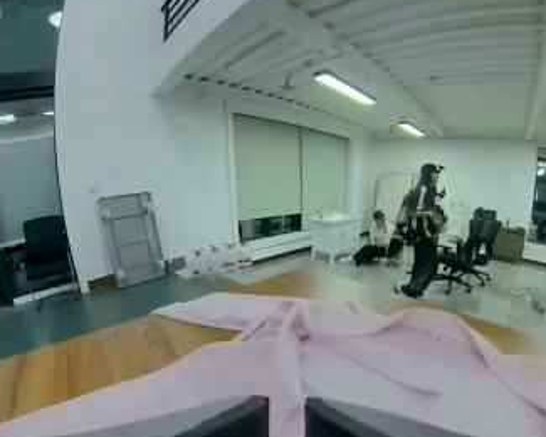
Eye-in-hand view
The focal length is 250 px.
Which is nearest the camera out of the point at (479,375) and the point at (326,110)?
point at (479,375)
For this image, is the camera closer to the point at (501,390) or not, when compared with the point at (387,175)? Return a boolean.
true
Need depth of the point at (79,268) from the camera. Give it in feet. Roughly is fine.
9
